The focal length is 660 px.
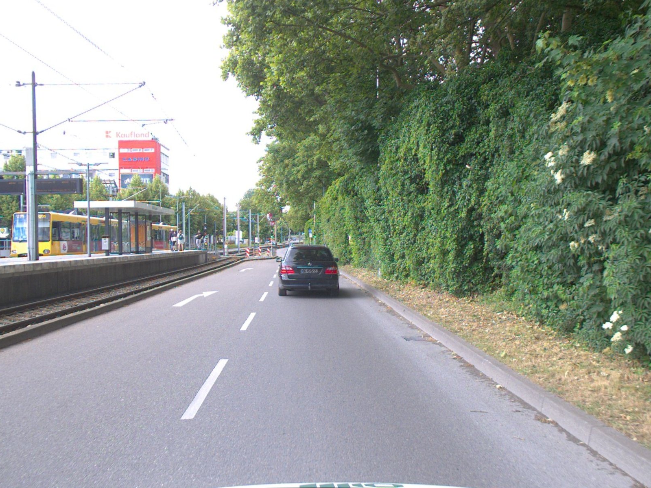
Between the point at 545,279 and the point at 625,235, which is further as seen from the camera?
the point at 545,279

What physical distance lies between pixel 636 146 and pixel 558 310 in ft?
9.77

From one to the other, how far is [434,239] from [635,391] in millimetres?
10437

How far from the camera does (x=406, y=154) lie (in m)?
17.0

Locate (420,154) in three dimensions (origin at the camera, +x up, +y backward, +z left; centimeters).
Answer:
(201, -1554, -226)

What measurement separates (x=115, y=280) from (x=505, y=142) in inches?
812

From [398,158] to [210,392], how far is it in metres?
11.4

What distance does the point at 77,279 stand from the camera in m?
24.1

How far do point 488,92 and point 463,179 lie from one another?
1.95 m

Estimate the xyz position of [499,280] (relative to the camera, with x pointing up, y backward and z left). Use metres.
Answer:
(-0.75, -14.06, -3.70)

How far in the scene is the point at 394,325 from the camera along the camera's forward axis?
12.5 m

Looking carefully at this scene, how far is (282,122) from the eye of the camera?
3407cm

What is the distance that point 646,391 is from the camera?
600 centimetres

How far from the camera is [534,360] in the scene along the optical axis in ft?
25.9

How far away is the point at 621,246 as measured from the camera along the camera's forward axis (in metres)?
7.09

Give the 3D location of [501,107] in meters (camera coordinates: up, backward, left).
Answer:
(2.61, -13.21, -3.54)

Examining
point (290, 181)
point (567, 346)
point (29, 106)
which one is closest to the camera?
point (567, 346)

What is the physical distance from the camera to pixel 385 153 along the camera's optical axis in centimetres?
1992

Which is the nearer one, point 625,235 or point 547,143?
point 625,235

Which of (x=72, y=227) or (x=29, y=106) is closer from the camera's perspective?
(x=29, y=106)

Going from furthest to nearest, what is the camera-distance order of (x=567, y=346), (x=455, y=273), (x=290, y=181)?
1. (x=290, y=181)
2. (x=455, y=273)
3. (x=567, y=346)

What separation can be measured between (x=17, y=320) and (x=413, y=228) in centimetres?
1031

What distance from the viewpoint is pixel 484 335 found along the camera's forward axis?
993 centimetres
